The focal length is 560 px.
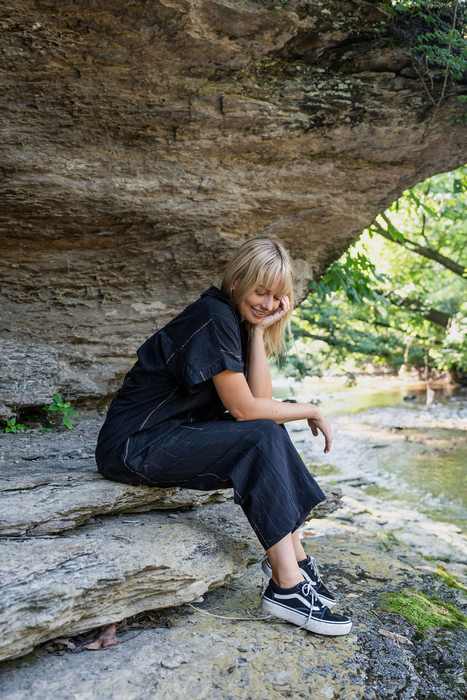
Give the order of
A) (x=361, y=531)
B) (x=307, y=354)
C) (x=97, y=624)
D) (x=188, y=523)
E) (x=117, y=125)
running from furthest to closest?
(x=307, y=354), (x=361, y=531), (x=117, y=125), (x=188, y=523), (x=97, y=624)

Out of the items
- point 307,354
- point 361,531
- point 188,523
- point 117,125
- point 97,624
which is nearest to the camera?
point 97,624

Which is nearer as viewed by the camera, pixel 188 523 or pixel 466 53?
pixel 188 523

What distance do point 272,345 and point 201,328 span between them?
67cm

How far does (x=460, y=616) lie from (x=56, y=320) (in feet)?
11.8

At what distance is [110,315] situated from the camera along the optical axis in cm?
471

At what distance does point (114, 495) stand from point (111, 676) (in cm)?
87

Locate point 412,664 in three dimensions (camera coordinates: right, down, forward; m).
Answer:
(0.85, 1.50, 2.65)

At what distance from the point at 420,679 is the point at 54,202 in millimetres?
3699

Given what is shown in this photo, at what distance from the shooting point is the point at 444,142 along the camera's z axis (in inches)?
184

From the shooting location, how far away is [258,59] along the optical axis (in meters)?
4.09

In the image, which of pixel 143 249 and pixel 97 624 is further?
pixel 143 249

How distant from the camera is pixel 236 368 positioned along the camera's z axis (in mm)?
2707

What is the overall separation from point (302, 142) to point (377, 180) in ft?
2.76

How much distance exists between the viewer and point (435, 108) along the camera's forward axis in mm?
4400

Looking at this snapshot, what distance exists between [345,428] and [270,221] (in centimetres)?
958

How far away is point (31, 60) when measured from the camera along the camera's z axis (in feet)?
12.2

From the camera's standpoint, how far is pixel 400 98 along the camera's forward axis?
172 inches

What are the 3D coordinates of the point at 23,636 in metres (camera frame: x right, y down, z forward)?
(-0.77, 1.06, 2.07)

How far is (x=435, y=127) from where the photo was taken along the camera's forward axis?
4540 millimetres

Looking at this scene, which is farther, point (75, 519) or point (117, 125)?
point (117, 125)

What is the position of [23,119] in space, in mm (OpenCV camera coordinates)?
(-1440, -1583, 3867)

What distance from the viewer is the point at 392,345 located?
1538 centimetres
